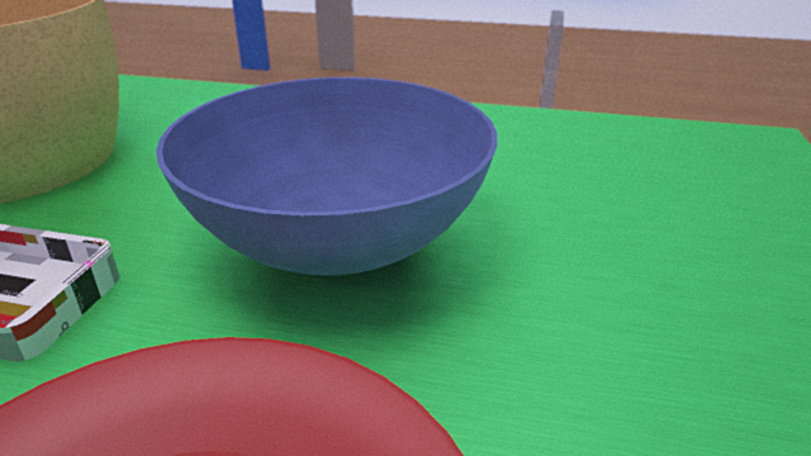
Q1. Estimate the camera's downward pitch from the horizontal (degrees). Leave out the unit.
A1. 32

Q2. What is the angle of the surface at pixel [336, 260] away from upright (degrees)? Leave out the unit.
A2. 31

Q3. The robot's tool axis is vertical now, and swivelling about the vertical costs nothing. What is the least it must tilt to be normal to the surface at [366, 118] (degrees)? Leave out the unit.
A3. 66

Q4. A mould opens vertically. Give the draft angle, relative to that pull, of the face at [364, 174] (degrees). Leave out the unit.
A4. 51

